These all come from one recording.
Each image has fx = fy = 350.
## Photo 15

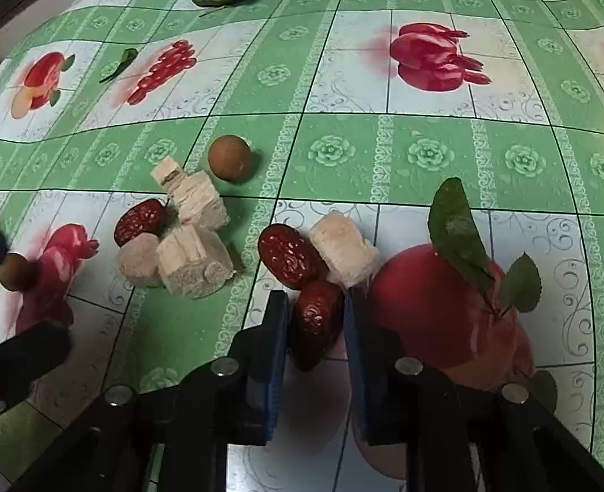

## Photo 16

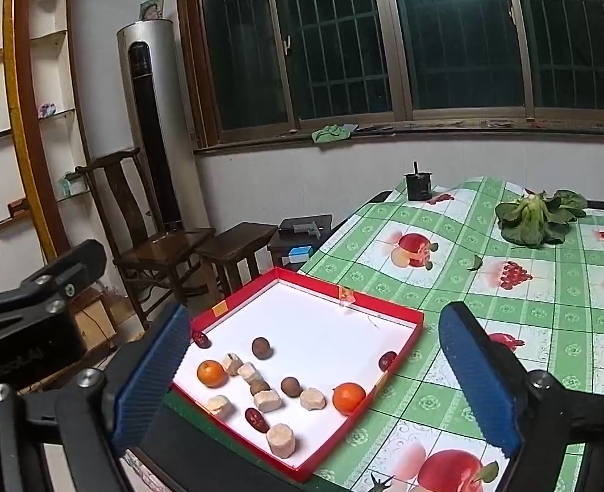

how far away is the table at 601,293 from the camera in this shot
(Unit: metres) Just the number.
0.375
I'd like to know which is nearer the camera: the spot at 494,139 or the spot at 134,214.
spot at 494,139
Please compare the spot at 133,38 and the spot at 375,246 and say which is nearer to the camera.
spot at 375,246
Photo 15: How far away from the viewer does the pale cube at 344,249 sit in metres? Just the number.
0.121
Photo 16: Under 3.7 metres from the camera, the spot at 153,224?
Yes.
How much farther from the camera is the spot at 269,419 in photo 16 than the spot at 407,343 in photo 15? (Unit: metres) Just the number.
0.215
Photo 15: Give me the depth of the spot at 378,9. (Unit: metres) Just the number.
0.228
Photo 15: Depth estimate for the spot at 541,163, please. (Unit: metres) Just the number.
0.136
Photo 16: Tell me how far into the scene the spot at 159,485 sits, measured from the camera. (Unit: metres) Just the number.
0.260
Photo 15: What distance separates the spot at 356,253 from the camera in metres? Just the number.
0.120
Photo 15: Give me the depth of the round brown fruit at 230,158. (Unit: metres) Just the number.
0.151
